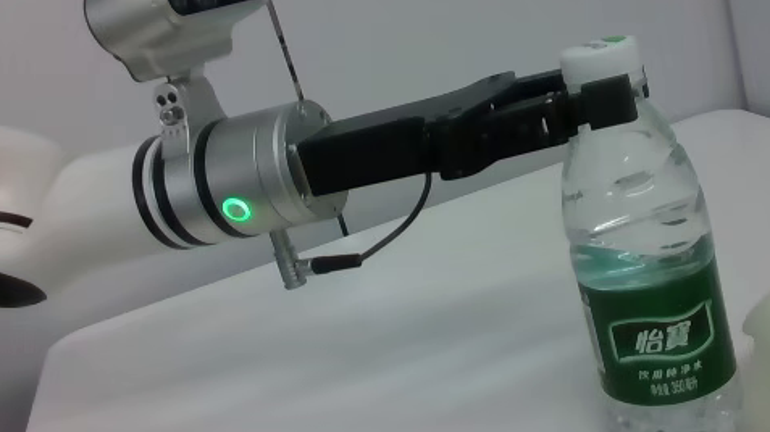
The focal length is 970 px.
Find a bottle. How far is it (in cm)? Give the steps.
Pixel: (636, 223)
Edge pixels: (572, 263), (711, 236)
Apparent size = √((711 − 572)² + (263 − 236)²) = 142 px
Actual size ≈ 5.8 cm
Depth = focal length × actual size / apparent size = 970 × 5.8 / 142 = 39.6 cm
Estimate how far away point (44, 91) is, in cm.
73.1
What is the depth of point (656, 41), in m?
0.84
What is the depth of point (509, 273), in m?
0.66
